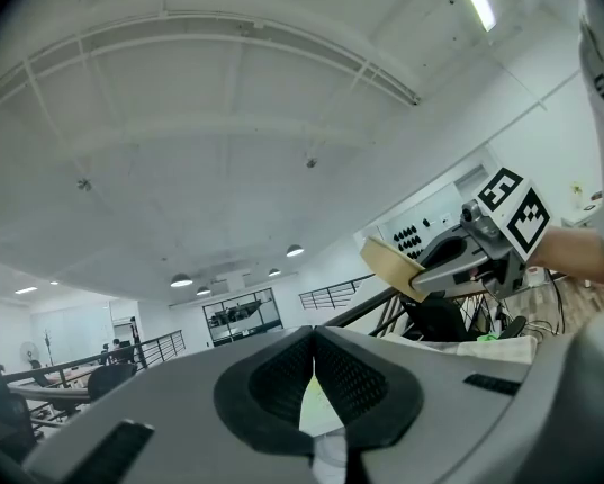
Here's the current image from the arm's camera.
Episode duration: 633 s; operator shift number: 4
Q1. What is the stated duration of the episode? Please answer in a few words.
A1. 633 s

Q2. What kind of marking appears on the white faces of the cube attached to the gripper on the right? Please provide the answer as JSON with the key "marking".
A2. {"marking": "black-and-white square fiducial pattern"}

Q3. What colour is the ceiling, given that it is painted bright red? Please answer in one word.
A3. White

Q4. Please tell me the depth of point (218, 124) as seen from the camera.
A4. Somewhere near 199 cm.

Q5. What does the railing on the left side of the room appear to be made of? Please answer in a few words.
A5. Apparently metal

